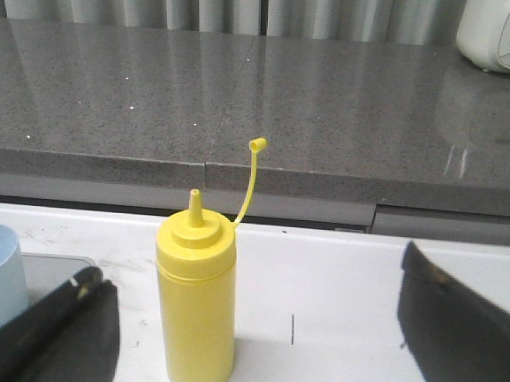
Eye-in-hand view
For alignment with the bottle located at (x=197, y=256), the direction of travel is left.
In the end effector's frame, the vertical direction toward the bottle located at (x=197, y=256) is down.
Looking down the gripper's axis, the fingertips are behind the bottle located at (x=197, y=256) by 172 mm.
